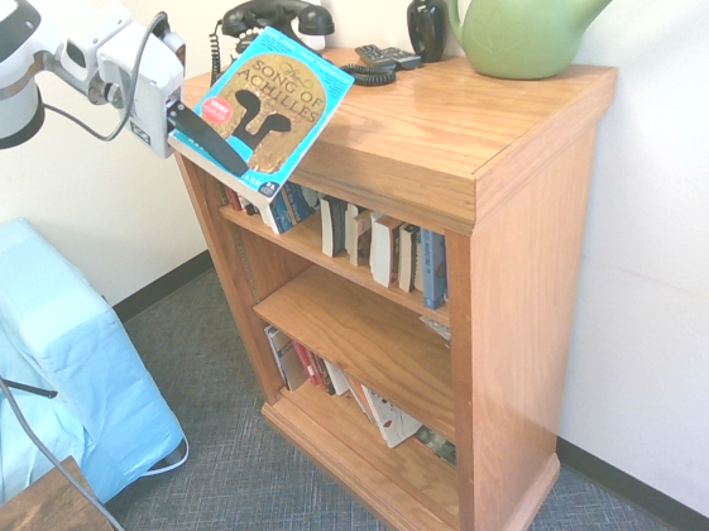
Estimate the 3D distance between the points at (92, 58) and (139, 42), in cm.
6.3
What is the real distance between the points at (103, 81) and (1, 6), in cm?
10.5
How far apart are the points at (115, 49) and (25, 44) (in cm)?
10.6
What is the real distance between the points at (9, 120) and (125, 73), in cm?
15.3
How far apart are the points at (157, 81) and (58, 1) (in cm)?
15.9
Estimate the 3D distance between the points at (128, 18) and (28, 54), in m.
0.12
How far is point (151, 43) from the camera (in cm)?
47.6
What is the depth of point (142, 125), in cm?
59.8
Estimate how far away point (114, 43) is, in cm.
46.9
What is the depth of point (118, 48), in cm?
46.7
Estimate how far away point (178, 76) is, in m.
0.51
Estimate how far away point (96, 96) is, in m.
0.56
